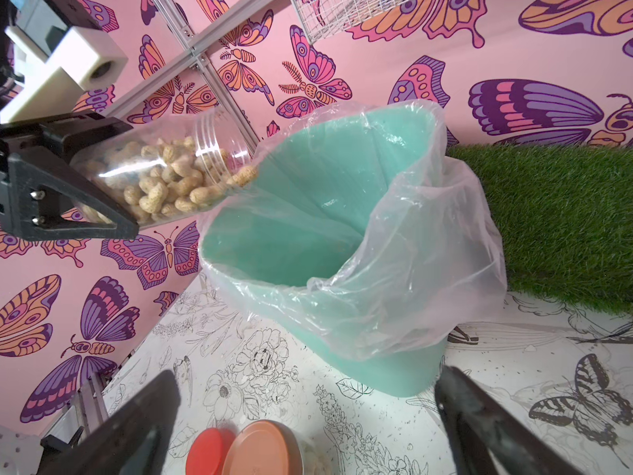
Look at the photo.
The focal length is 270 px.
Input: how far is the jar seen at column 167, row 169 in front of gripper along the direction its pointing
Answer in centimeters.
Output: approx. 12.8 cm
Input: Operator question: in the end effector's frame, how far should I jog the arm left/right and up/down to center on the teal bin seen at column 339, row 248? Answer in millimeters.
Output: right by 45 mm, then down by 110 mm
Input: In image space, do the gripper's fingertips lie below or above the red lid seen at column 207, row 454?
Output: above
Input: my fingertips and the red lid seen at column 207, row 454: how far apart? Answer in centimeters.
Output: approx. 40.0 cm
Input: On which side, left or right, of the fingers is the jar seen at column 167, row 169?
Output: left
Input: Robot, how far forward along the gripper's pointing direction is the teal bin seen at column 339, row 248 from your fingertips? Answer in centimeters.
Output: approx. 28.7 cm
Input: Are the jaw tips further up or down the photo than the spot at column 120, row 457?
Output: up
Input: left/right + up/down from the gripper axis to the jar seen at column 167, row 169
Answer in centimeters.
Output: left by 10.2 cm, then up by 4.0 cm
